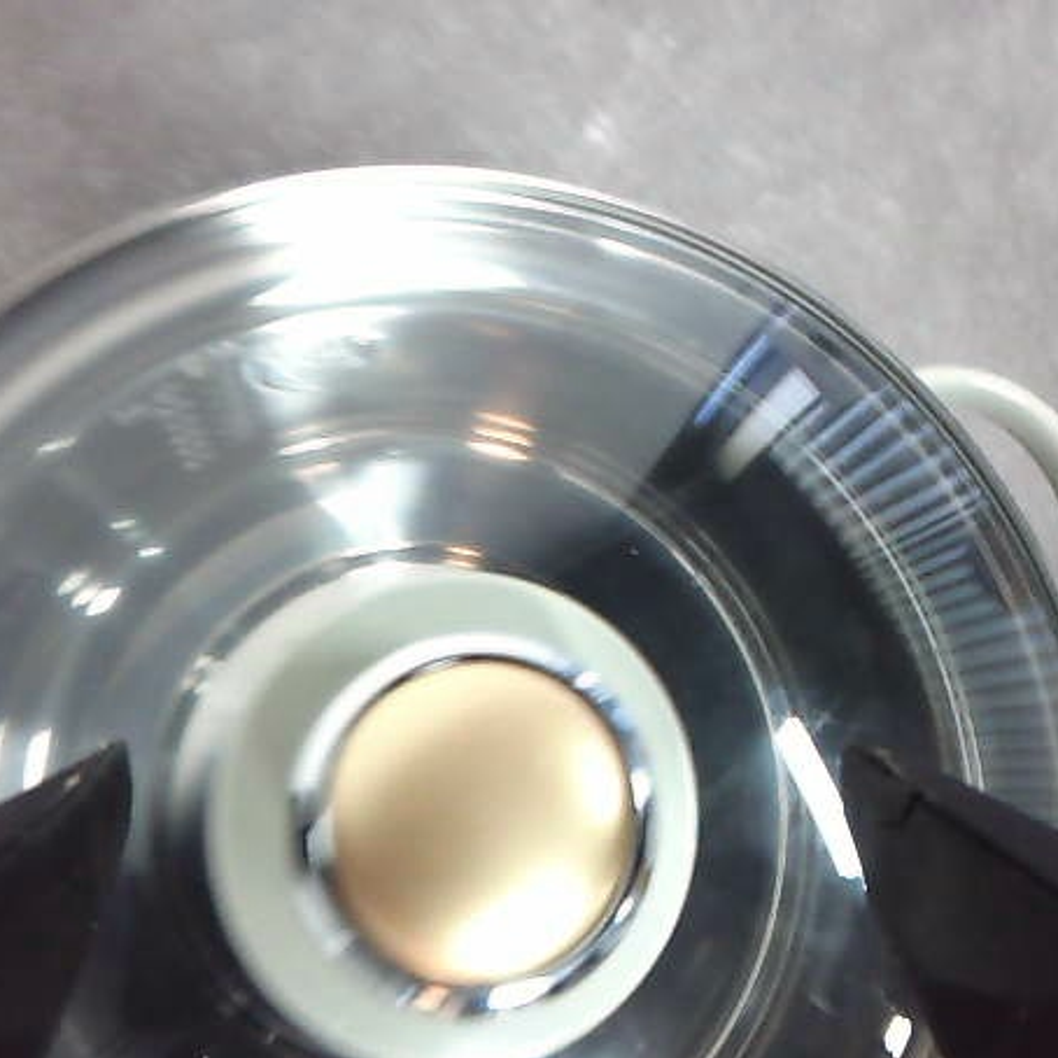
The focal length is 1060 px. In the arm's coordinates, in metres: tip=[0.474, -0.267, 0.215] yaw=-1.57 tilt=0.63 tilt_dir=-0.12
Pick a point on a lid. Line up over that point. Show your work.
Lid: pixel (425, 586)
Going straight down, the gripper lands at: (484, 777)
Gap right in the image ≈ -0.008 m
Gap up in the image ≈ 0.030 m
Image right, in the arm's axes = (cos(yaw), sin(yaw)) = (cos(-1.57), sin(-1.57)) = (0.001, -1.000)
Image up, in the arm's axes = (-sin(yaw), cos(yaw)) = (1.000, 0.001)
Move = gap right · image right + gap up · image up = -0.008 · (0.001, -1.000) + 0.030 · (1.000, 0.001) = (0.030, 0.008) m
New position = tip + move = (0.474, -0.267) + (0.030, 0.008) = (0.504, -0.259) m
Distance to move = √(0.030² + 0.008²) = 0.031 m
Already lined up (within 0.02 m)? 0.031 ≥ 0.02, so no
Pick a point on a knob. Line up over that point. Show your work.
Knob: pixel (467, 828)
Going straight down, the gripper lands at: (484, 777)
Gap right in the image ≈ -0.002 m
Gap up in the image ≈ -0.006 m
Image right, in the arm's axes = (cos(yaw), sin(yaw)) = (cos(-1.57), sin(-1.57)) = (0.001, -1.000)
Image up, in the arm's axes = (-sin(yaw), cos(yaw)) = (1.000, 0.001)
Move = gap right · image right + gap up · image up = -0.002 · (0.001, -1.000) + (-0.006) · (1.000, 0.001) = (-0.006, 0.002) m
New position = tip + move = (0.474, -0.267) + (-0.006, 0.002) = (0.468, -0.265) m
Distance to move = √((-0.006)² + 0.002²) = 0.006 m
Already lined up (within 0.02 m)? 0.006 < 0.02, so yes
